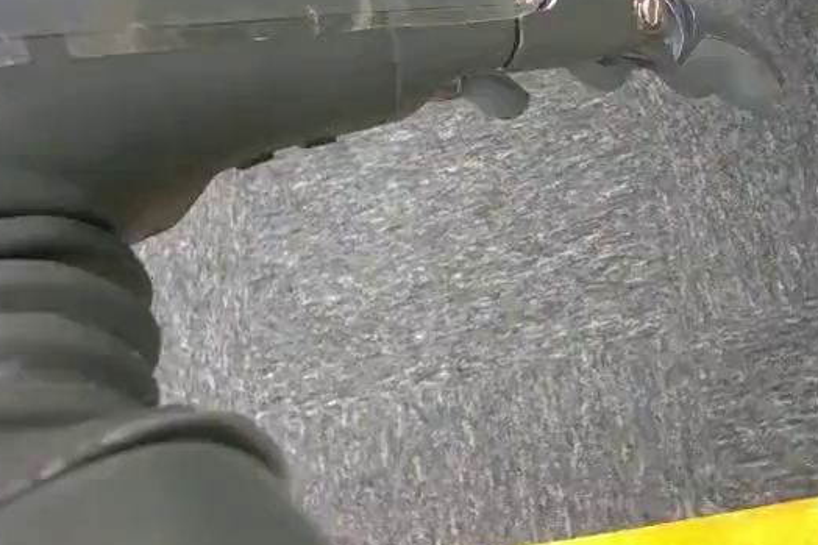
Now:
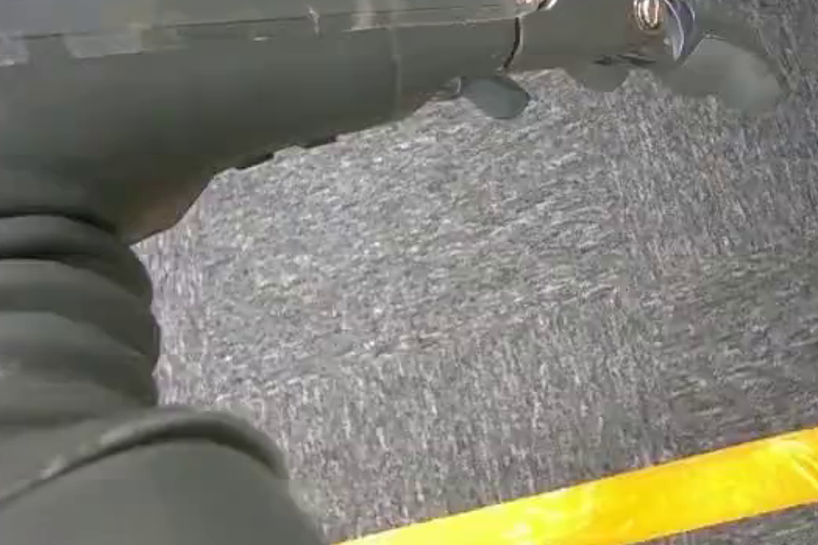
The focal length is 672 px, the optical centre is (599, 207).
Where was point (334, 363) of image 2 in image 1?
[374, 387]
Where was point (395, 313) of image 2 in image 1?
[437, 340]
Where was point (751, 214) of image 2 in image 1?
[808, 258]
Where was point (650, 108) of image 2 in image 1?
[705, 142]
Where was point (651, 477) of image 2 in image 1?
[693, 528]
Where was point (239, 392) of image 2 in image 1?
[278, 411]
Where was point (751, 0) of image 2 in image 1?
[814, 34]
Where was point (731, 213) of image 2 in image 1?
[786, 256]
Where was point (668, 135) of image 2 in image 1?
[723, 171]
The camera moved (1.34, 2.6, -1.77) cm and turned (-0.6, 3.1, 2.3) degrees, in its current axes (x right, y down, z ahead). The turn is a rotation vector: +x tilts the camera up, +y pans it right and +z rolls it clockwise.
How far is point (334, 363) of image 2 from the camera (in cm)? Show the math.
Match in image 1: (374, 387)
Lens distortion: small
Without the rotation = (374, 387) rotated by (0.6, -3.1, -2.3) degrees = (341, 393)
Parallax in y = 393 − 363 = 30 px
Pixels from centre = 393 − 207 = 186 px
Depth = (focal length × move down − pixels from centre × move ahead) ÷ parallax = (672 × 2.6 − 186 × (-1.77)) ÷ 30 = (1747.2 − (-329.22)) ÷ 30 = 2076.42 ÷ 30 = 69.2 cm
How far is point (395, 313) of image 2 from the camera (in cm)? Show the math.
Match in image 1: (437, 340)
Lens distortion: small
Without the rotation = (437, 340) rotated by (0.6, -3.1, -2.3) degrees = (404, 342)
Parallax in y = 342 − 313 = 29 px
Pixels from centre = 342 − 207 = 135 px
Depth = (focal length × move down − pixels from centre × move ahead) ÷ parallax = (672 × 2.6 − 135 × (-1.77)) ÷ 29 = (1747.2 − (-238.95)) ÷ 29 = 1986.15 ÷ 29 = 68.5 cm
